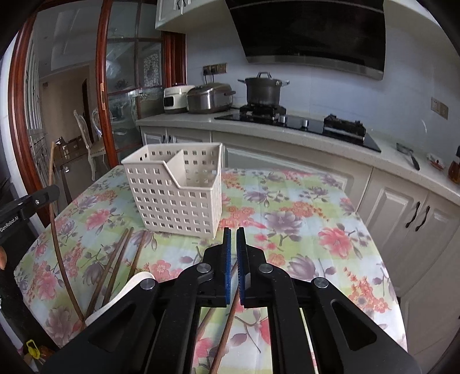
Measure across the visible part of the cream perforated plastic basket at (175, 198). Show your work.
Real size ≈ 16.2 cm
Edge pixels: (171, 233), (172, 143)
Apparent size = √((172 − 171)² + (233 − 143)²) = 90 px
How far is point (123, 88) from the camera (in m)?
1.115
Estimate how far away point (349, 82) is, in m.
0.770
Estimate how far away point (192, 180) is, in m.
0.331
